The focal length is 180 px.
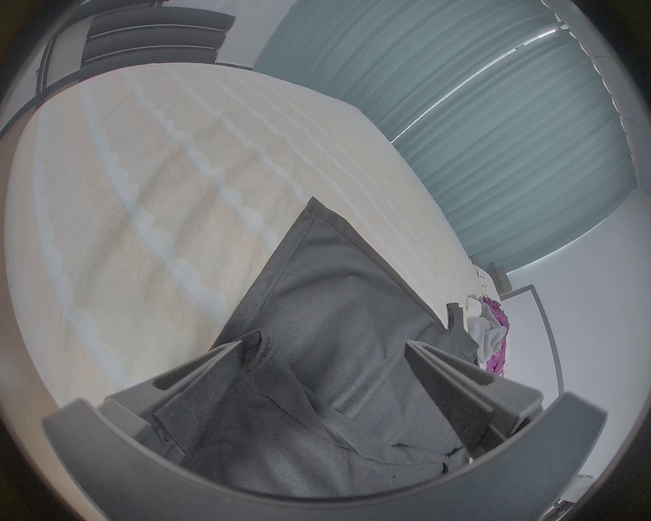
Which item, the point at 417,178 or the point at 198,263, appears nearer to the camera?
the point at 198,263

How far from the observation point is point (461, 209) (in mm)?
1297

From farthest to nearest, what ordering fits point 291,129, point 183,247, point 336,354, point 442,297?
1. point 442,297
2. point 291,129
3. point 336,354
4. point 183,247

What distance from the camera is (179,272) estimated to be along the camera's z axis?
101 millimetres

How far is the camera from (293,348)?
0.419 ft

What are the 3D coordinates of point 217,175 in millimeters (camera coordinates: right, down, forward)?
(-105, -84, 146)

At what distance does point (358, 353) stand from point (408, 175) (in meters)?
0.931

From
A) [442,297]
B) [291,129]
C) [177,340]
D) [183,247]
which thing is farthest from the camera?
[442,297]

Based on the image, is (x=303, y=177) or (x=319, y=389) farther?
(x=303, y=177)

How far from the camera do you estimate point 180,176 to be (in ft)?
0.394

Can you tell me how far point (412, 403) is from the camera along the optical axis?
6.62 inches

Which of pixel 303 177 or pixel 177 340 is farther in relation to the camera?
pixel 303 177

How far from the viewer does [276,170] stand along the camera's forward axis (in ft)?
0.662

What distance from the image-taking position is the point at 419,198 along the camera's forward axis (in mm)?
688

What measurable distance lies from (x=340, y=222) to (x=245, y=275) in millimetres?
139

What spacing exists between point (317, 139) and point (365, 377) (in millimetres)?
405

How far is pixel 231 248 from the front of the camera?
134 millimetres

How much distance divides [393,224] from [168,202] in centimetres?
37.1

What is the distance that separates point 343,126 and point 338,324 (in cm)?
61.9

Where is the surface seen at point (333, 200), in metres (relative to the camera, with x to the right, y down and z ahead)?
(0.013, -0.090, 0.253)

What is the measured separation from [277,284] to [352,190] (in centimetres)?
23.7

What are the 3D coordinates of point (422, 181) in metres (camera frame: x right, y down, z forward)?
(0.851, -0.685, 1.324)

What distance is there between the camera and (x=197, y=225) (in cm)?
12.1
